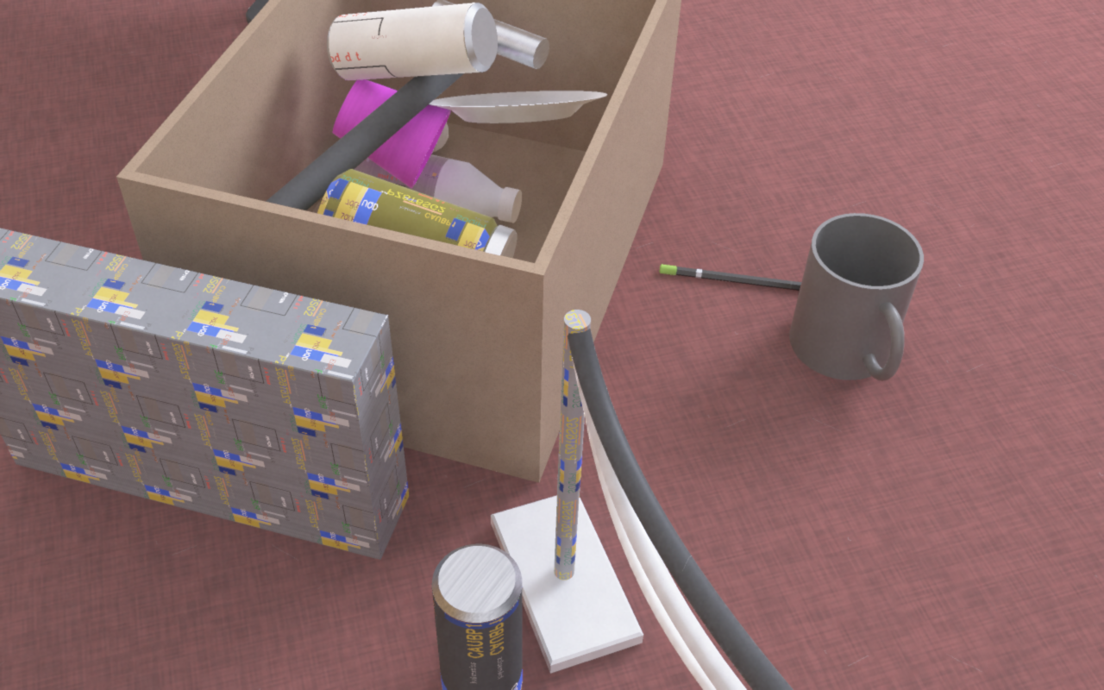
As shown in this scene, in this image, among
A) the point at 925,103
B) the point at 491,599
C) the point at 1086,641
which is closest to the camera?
the point at 491,599

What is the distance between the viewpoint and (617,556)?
868 mm

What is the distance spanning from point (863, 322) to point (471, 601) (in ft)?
1.361

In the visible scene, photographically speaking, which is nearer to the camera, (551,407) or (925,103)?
(551,407)

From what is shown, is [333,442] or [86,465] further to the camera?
[86,465]

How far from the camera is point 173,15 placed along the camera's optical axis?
132.7 cm

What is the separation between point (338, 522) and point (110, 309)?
0.213 m

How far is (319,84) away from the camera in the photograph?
1059 mm

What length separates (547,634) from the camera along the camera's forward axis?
0.808 metres

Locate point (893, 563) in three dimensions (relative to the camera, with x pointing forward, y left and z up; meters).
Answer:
(0.869, -0.248, -0.158)

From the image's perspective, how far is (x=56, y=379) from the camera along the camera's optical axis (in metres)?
0.807

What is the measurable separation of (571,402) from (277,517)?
28.1 cm

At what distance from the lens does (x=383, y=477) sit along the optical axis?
822 mm

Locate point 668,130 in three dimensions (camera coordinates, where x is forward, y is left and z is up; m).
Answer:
(1.206, -0.117, 0.216)

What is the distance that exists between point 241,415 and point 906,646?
47.6cm

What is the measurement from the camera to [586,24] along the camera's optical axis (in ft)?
3.518

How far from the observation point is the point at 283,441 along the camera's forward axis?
78.4cm
